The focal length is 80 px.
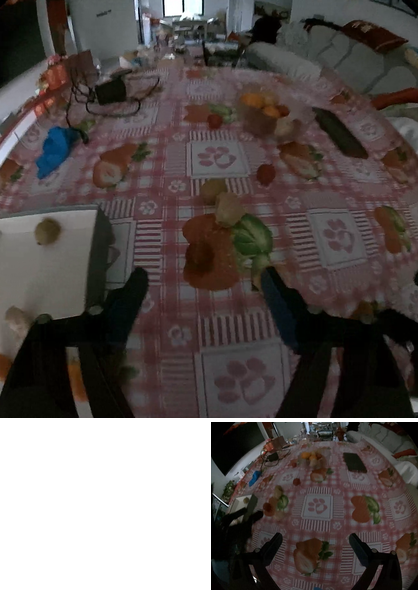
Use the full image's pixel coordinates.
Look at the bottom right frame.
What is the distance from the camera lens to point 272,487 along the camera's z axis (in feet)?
0.868

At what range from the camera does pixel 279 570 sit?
135 millimetres

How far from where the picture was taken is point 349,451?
31.7 centimetres

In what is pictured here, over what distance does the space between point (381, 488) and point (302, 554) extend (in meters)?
0.290

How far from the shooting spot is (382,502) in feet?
0.546

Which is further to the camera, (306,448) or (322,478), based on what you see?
(306,448)

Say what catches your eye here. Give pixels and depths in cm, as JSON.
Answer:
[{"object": "fruit bowl", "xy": [313, 458], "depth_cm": 24.8}]

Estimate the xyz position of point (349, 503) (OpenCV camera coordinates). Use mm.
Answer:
(84, -18, 185)

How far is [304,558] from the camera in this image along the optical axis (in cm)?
14.4

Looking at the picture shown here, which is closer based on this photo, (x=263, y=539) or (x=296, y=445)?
(x=263, y=539)

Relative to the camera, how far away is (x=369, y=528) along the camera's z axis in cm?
14.9

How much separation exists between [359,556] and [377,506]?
16.1 cm

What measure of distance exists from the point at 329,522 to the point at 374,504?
134 millimetres

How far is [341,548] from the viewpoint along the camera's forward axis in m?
0.144

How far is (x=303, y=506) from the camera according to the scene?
0.201 m

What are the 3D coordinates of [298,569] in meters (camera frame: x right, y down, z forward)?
(-0.035, 0.125, 0.134)

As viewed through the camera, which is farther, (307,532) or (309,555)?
(307,532)

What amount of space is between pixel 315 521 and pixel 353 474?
0.667 feet
